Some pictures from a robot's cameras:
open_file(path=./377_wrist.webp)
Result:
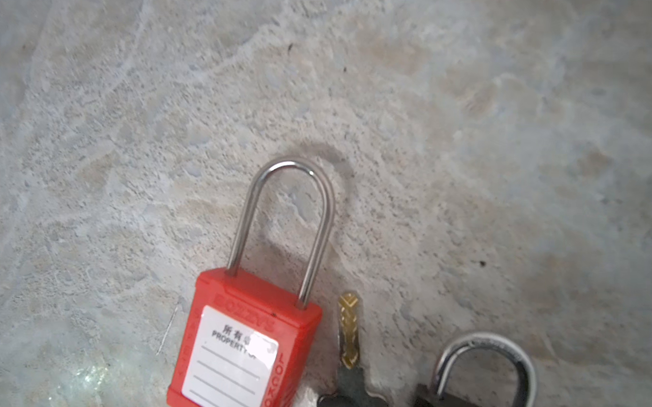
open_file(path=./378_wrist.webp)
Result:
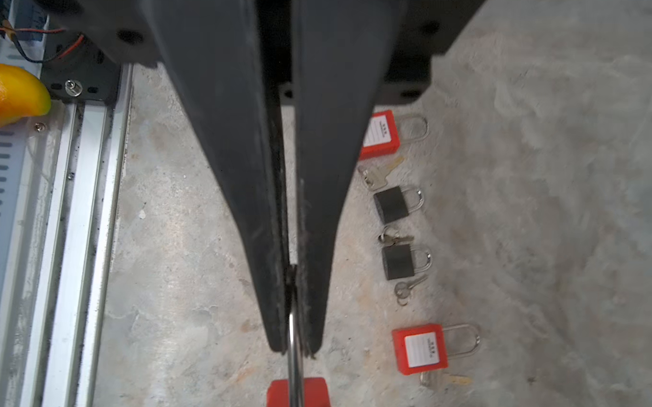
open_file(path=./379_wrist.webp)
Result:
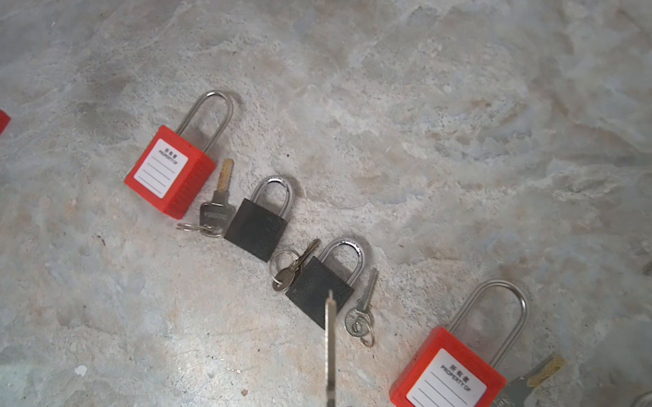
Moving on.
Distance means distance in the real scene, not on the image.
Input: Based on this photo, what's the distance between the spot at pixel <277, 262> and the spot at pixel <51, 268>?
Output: 17.2 cm
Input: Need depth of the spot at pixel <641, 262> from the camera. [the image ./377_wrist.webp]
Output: 8.5 cm
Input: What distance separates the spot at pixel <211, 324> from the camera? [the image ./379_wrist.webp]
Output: 20.1 cm
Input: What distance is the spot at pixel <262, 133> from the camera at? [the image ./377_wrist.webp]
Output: 11.8 cm
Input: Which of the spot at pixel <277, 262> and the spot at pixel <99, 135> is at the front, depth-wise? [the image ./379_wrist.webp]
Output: the spot at pixel <277, 262>
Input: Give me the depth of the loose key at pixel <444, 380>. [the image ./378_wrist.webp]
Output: 31.1 cm
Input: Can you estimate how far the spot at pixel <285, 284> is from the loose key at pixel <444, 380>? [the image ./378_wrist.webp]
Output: 30.5 cm
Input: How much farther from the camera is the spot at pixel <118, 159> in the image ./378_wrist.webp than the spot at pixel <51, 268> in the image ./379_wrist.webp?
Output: 10.7 cm
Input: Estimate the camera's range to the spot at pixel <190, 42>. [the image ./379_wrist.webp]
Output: 26.5 cm
